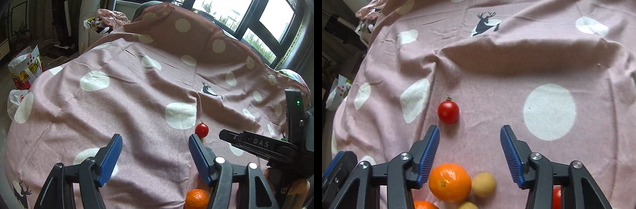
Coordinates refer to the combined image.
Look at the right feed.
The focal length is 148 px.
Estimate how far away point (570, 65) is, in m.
0.159
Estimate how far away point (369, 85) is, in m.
0.291
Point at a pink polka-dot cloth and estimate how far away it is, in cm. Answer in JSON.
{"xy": [518, 70], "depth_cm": 18.8}
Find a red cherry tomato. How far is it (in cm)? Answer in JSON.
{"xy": [448, 112], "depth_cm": 17.8}
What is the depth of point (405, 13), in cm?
38.6
